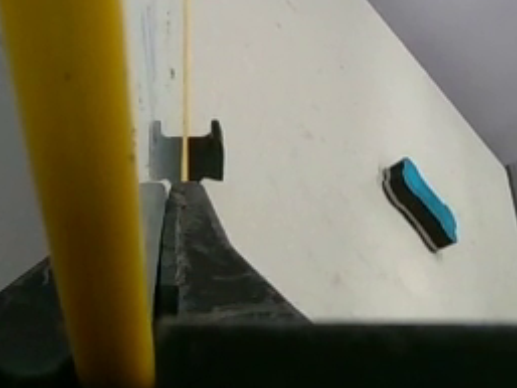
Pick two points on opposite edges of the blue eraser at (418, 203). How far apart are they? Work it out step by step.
Physical span ≈ 7.6 cm
Edges: (389, 167), (451, 244)
Span in the image = sqrt((451 - 389)^2 + (244 - 167)^2) = 99 px
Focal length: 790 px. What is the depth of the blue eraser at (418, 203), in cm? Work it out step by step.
Distance = focal length * physical span / span in the image = 790 * 7.6 / 99 = 60.6 cm
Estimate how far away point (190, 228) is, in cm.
11.5
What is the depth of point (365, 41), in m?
0.757
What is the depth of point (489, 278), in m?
0.674
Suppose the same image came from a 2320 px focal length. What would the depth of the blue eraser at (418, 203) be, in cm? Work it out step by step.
Distance = focal length * physical span / span in the image = 2320 * 7.6 / 99 = 178.1 cm
